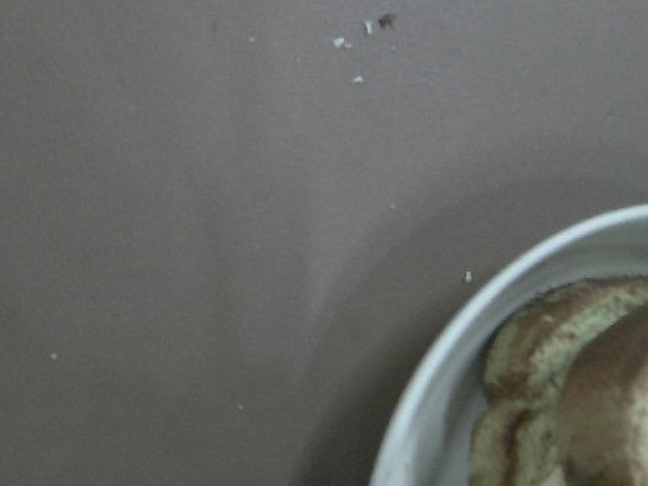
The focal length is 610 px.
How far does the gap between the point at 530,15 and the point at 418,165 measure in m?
0.063

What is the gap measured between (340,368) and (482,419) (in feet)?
0.131

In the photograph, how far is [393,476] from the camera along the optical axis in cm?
16.1

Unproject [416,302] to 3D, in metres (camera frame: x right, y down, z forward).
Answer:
(0.026, 0.017, 0.174)

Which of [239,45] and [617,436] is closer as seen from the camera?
[617,436]

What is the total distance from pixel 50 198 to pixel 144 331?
3.8 centimetres

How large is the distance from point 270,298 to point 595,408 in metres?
0.080

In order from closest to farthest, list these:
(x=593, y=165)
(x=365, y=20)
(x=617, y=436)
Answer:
(x=617, y=436), (x=365, y=20), (x=593, y=165)

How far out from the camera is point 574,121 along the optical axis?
0.194 meters

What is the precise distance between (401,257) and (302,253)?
1.15 inches

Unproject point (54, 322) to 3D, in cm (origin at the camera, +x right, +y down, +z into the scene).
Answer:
(-6.3, 1.8, 14.3)

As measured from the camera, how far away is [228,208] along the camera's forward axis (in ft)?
0.515

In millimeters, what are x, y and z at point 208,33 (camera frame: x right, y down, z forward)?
(-30, -54, 156)

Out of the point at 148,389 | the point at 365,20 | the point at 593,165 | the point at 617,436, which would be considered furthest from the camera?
the point at 593,165

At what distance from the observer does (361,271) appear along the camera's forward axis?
0.169m

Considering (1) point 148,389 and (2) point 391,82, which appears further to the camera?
(2) point 391,82

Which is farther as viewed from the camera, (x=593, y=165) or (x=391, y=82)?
(x=593, y=165)

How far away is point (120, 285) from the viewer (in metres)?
0.148

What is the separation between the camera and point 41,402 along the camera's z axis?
5.59 inches

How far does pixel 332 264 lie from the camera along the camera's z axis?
166 millimetres

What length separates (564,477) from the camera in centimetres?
13.8

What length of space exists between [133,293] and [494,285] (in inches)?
3.58

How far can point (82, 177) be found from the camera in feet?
0.478
